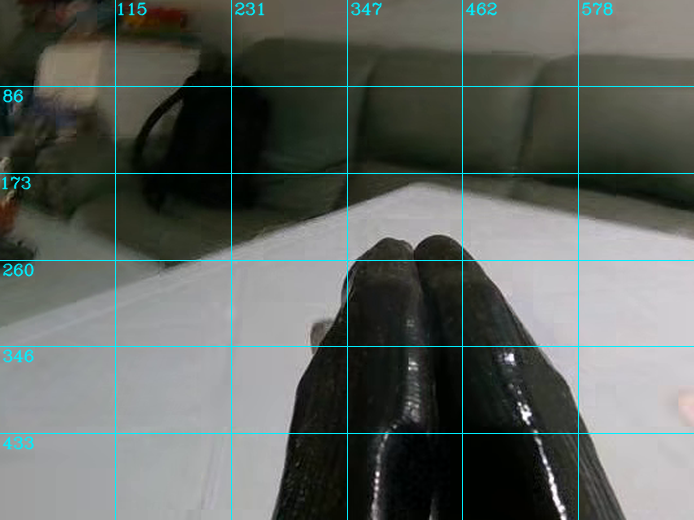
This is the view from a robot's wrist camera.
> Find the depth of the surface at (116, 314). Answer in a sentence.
Seen from the camera, the surface at (116, 314) lies at a depth of 36.4 cm.
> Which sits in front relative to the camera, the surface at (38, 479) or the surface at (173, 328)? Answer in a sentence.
Weighing the surface at (38, 479) against the surface at (173, 328) for camera distance, the nearer is the surface at (38, 479).
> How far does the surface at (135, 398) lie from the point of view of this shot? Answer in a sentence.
The z-distance from the camera to the surface at (135, 398) is 28.2 cm.
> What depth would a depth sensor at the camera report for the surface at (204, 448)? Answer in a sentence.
Looking through the camera, the surface at (204, 448) is about 24.9 cm away.
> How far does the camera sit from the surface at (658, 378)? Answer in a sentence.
Along the camera's viewing axis, the surface at (658, 378) is 32.2 cm out.
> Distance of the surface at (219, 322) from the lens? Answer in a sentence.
In this image, the depth of the surface at (219, 322) is roughly 36.2 cm.
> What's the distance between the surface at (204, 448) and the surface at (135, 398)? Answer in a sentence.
The distance separating the surface at (204, 448) and the surface at (135, 398) is roughly 5.7 cm.
